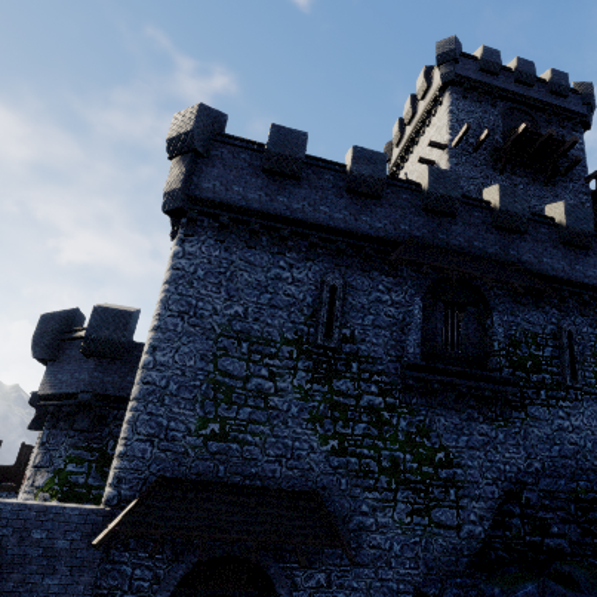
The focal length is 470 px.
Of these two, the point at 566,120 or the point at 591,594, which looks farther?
the point at 566,120

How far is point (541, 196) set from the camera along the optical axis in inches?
1043

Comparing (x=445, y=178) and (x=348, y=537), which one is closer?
(x=348, y=537)

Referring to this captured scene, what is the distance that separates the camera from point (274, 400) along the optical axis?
47.7ft

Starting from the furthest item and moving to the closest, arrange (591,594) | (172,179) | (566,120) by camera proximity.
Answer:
1. (566,120)
2. (172,179)
3. (591,594)

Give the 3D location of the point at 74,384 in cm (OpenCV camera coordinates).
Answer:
(-802, 311, 1869)

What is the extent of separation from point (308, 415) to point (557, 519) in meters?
8.57

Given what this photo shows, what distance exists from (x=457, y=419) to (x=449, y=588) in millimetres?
4813

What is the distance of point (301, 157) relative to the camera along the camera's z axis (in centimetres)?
1669

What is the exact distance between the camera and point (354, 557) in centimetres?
1237

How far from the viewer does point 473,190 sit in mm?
25778

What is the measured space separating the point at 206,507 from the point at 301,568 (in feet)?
9.54

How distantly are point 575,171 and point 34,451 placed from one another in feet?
105

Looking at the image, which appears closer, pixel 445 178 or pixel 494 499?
pixel 494 499

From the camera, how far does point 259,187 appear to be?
16586 mm

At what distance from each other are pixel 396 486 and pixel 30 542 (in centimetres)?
947

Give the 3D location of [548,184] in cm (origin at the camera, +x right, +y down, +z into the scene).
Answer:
(1522, -699, 2694)

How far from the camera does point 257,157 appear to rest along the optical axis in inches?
669

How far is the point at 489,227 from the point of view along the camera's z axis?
57.8ft

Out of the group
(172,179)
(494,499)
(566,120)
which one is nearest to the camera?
(494,499)

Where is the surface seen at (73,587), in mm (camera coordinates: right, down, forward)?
(-5259, 6864, 12210)

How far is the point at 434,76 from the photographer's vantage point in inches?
1183

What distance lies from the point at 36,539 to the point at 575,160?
97.8ft
